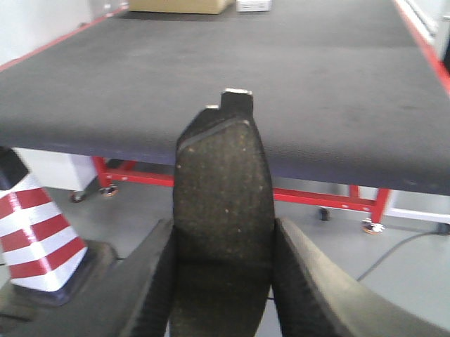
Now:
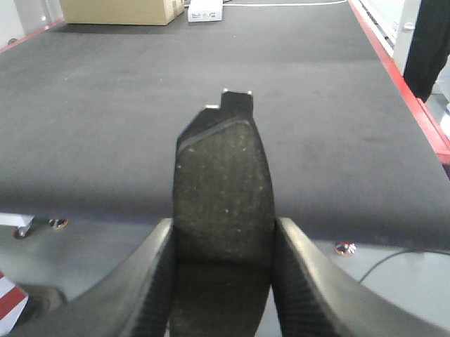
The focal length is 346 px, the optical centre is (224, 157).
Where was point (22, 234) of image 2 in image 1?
[78, 199]
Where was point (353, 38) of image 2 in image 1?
[394, 28]
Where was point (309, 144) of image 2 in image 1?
[351, 109]
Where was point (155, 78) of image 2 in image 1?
[213, 56]
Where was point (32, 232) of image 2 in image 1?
[86, 198]
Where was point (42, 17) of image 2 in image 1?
[105, 5]
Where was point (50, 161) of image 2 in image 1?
[133, 114]
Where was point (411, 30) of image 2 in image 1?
[449, 18]
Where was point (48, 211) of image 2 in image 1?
[133, 153]
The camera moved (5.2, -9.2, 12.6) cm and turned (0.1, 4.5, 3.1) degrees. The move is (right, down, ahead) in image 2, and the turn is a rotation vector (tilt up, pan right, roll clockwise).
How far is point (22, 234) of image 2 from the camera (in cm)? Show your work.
Match in image 1: (78, 199)
Lens distortion: small
With the camera's turn undone = (78, 199) rotated by (-0.1, -4.5, -3.1) degrees = (47, 210)
Disparity in x = 47 - 22 = 25 px
Pixels from centre = 47 - 224 = -177 px
Depth = (focal length × move right - pixels from centre × move ahead) / disparity = (346 × 5.2 - (-177) × 12.6) / 25 = (1799.2 - (-2230.2)) / 25 = 4029.4 / 25 = 161.2 cm
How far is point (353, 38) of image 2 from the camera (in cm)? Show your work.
Match in image 1: (394, 28)
Lens distortion: small
With the camera's turn undone = (394, 28) rotated by (-0.1, -4.5, -3.1) degrees = (355, 25)
Disparity in y = 25 - 38 = -13 px
Pixels from centre = 25 - 157 = -132 px
Depth = (focal length × move down - pixels from centre × move ahead) / disparity = (346 × (-9.2) - (-132) × 12.6) / (-13) = (-3183.2 - (-1663.2)) / (-13) = -1520 / (-13) = 116.9 cm
